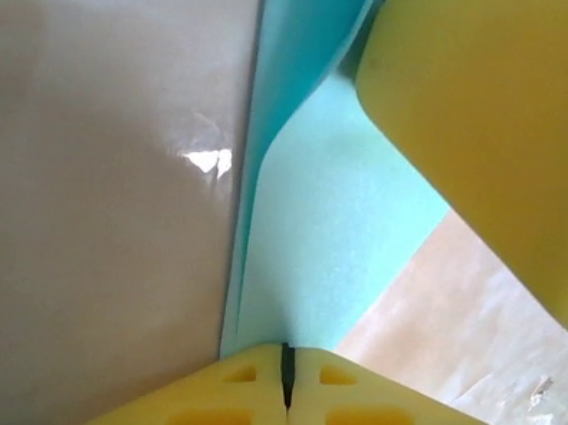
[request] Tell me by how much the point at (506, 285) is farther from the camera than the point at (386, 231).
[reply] ~4.4 cm
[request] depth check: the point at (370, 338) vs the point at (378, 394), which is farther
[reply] the point at (370, 338)
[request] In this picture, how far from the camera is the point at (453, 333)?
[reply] ~13.7 cm
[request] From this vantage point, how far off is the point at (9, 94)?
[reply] ~5.1 cm
